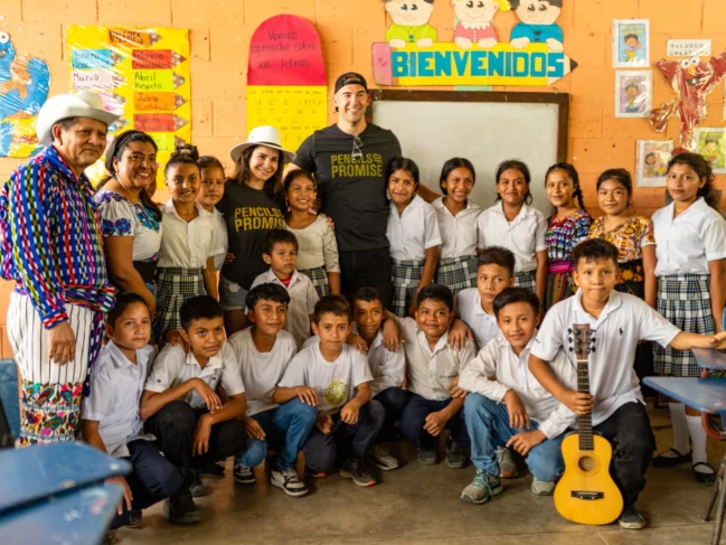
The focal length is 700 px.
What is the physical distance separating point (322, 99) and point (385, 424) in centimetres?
185

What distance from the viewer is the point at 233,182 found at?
3290mm

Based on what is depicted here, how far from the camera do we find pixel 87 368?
2353mm

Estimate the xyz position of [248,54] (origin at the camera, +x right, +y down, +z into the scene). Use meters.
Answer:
(-0.63, -1.21, 3.90)

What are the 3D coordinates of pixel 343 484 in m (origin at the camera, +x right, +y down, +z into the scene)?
(-0.08, 0.90, 2.97)

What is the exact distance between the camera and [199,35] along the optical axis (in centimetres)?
387

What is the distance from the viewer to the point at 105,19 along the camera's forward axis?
3799 millimetres

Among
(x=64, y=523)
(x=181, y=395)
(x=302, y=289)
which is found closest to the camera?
(x=64, y=523)

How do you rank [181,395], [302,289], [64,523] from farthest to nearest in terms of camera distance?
[302,289]
[181,395]
[64,523]

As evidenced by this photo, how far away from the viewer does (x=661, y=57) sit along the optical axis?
412cm

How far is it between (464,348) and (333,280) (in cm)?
72

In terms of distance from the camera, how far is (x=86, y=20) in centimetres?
379

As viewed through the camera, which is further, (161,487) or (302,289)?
(302,289)

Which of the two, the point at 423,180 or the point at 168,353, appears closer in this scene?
the point at 168,353

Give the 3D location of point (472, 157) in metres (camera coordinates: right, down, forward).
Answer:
(0.64, -0.68, 4.12)

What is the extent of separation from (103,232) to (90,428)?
69cm

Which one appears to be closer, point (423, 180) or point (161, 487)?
point (161, 487)

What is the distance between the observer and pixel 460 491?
287 centimetres

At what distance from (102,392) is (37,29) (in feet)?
7.62

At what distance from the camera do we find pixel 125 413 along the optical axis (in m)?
2.57

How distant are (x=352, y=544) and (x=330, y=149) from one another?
1.88 meters

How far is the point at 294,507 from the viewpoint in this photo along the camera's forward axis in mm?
2732

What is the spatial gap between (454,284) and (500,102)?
1.20 meters
